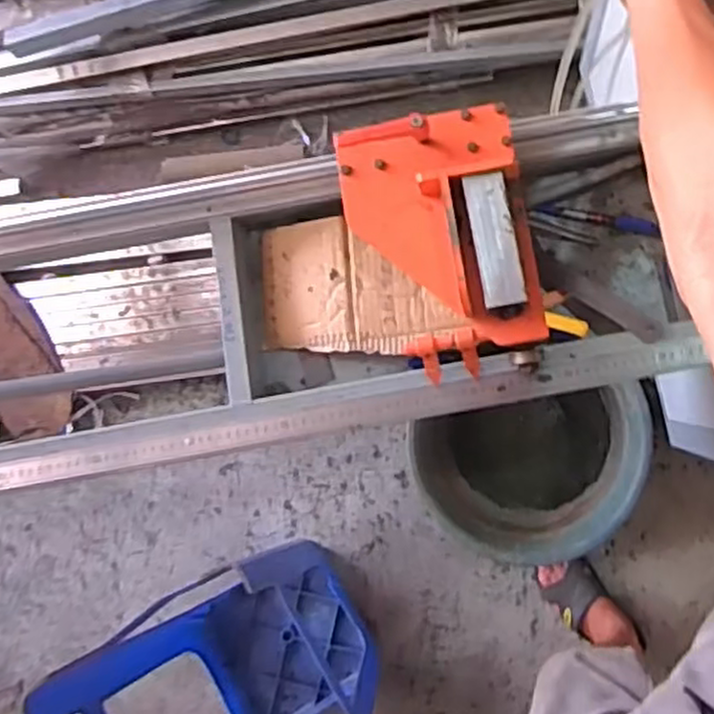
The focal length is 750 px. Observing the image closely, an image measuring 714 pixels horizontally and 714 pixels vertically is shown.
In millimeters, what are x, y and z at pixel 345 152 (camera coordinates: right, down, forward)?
(-8, -210, 748)

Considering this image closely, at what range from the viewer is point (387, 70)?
141.9 cm

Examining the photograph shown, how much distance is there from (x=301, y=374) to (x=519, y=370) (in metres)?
0.245

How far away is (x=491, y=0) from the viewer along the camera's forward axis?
4.314ft

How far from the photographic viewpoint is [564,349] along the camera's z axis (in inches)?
30.03

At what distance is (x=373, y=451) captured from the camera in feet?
4.686

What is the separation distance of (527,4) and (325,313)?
2.775 ft

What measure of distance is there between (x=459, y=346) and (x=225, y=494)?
85.9 centimetres

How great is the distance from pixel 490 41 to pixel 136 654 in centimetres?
118.5

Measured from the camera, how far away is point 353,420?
2.664 ft

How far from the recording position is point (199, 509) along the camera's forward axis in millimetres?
1485

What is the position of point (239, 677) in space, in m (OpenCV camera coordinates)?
(-0.182, 0.532, 1.418)

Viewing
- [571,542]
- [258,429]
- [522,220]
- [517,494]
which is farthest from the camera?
[517,494]

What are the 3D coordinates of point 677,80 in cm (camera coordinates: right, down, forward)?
(16.9, -14.6, 35.9)

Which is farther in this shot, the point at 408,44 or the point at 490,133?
the point at 408,44

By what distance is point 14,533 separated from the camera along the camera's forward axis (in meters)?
1.530

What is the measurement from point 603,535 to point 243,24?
1.120 metres

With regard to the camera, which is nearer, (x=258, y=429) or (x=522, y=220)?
(x=522, y=220)

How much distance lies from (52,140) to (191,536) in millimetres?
803

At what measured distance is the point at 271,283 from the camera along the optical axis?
0.864 m

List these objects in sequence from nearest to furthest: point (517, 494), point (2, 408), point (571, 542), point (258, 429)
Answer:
point (258, 429), point (571, 542), point (517, 494), point (2, 408)

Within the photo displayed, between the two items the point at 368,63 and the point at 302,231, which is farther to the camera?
the point at 368,63

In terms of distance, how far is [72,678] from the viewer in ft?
3.679
